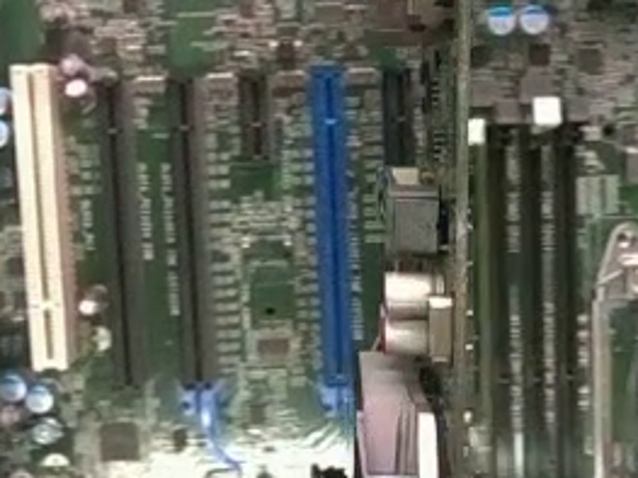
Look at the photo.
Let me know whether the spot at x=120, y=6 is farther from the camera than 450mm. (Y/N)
N
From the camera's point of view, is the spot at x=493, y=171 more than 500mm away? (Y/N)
N
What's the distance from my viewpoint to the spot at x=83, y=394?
around 287mm
